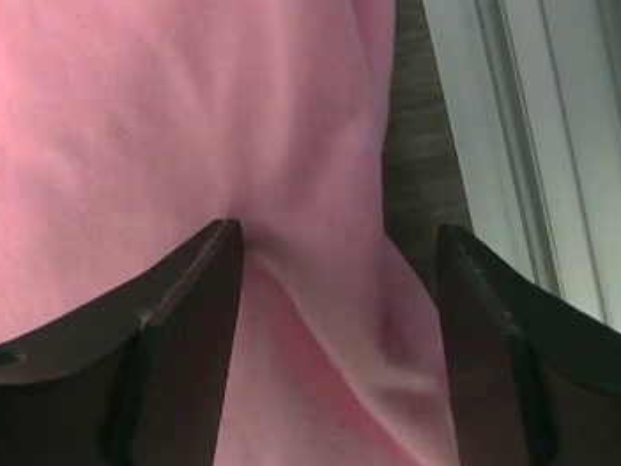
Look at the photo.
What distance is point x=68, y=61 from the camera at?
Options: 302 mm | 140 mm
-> 140 mm
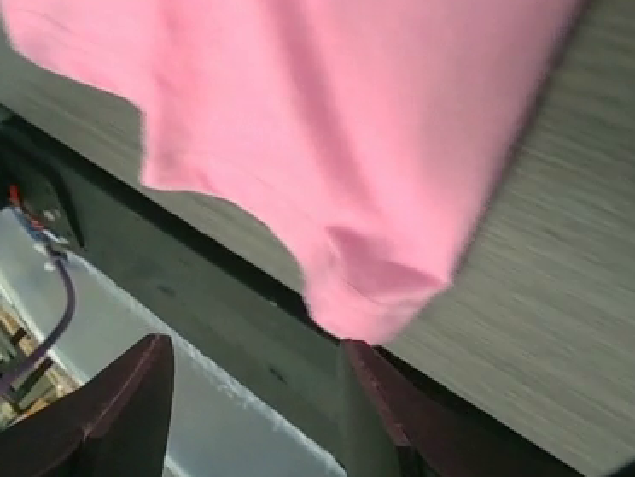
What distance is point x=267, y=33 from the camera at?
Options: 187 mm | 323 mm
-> 187 mm
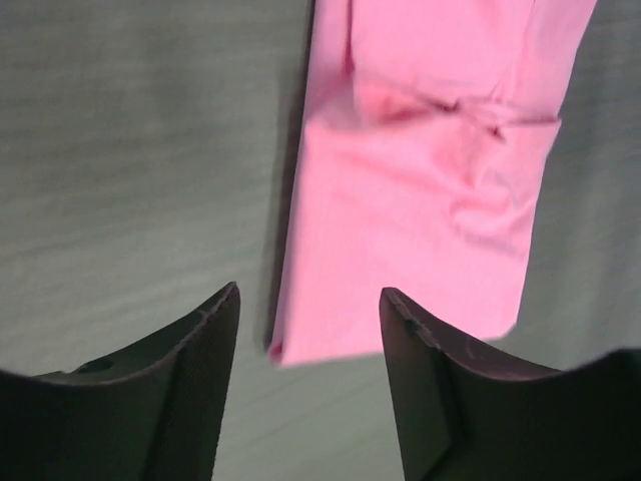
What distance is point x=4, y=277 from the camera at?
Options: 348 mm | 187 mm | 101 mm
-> 187 mm
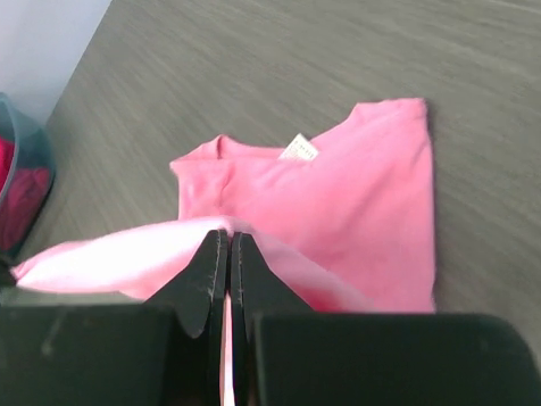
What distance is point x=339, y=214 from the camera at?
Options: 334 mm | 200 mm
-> 334 mm
